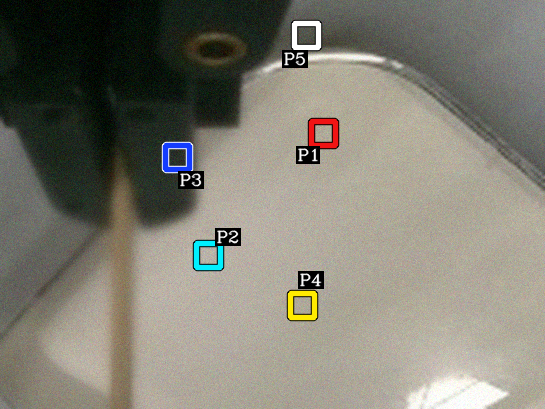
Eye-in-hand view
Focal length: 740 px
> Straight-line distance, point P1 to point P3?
around 8.5 cm
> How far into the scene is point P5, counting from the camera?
around 15.7 cm
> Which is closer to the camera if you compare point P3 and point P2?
point P3
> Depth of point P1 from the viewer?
around 16.9 cm
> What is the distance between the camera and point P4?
around 20.1 cm
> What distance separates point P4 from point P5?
around 7.8 cm
